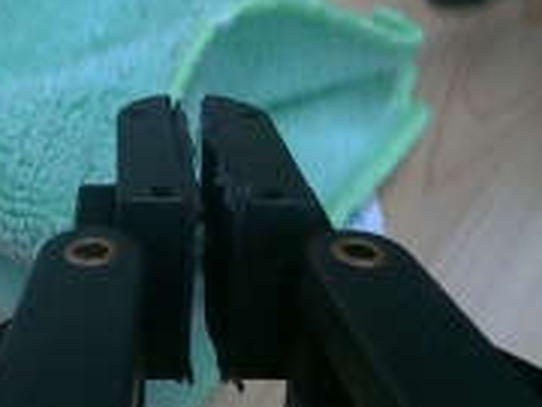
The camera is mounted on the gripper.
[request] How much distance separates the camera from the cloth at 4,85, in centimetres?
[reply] 14.1
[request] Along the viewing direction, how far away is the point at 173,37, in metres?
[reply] 0.158
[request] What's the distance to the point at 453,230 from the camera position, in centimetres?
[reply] 19.8
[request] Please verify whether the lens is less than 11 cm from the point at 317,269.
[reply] yes
